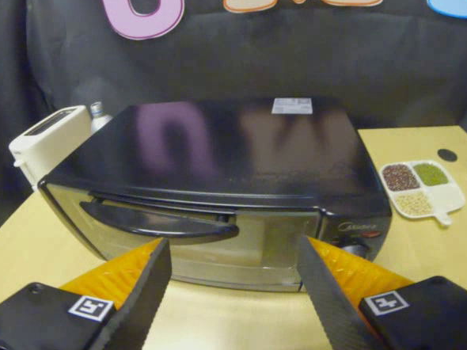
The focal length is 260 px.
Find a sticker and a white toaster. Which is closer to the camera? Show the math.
Sticker: pixel (292, 105), depth ≈ 32.3 cm
White toaster: pixel (49, 142), depth ≈ 42.3 cm
Depths: 32.3 < 42.3
Closer to the camera: sticker
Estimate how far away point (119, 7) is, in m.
0.562
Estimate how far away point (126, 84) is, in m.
0.709
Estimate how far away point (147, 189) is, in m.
0.195
